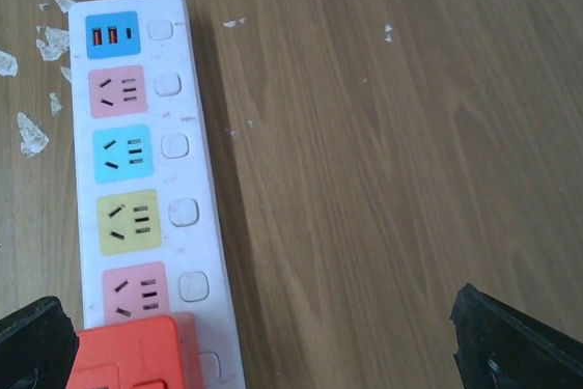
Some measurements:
1. Is the separation between the socket at x=128, y=216 and the tool tip below 10 cm?
no
